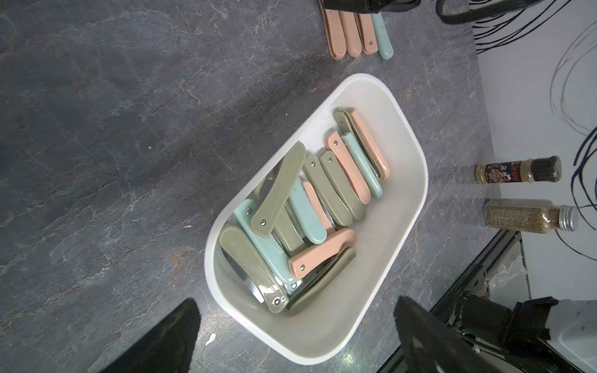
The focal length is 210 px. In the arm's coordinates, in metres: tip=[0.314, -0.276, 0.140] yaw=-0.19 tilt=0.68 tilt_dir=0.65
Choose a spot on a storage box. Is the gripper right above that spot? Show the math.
Storage box: at (404, 200)
Spot straight below the gripper: (239, 250)
Gap right in the image ~ 0.203 m
Gap up in the image ~ 0.039 m
Image right, in the arm's axes = (cos(yaw), sin(yaw)) = (cos(-0.19), sin(-0.19)) = (0.982, -0.189)
Image up, in the arm's axes = (-sin(yaw), cos(yaw)) = (0.189, 0.982)
Move = gap right * image right + gap up * image up = 0.203 * (0.982, -0.189) + 0.039 * (0.189, 0.982) = (0.207, 0.000) m
New position = tip + move = (0.314, -0.276) + (0.207, 0.000) = (0.521, -0.276) m
Distance to move = sqrt(0.207**2 + 0.000**2) = 0.207 m
Lined up (within 0.02 m)? 0.207 >= 0.02, so no
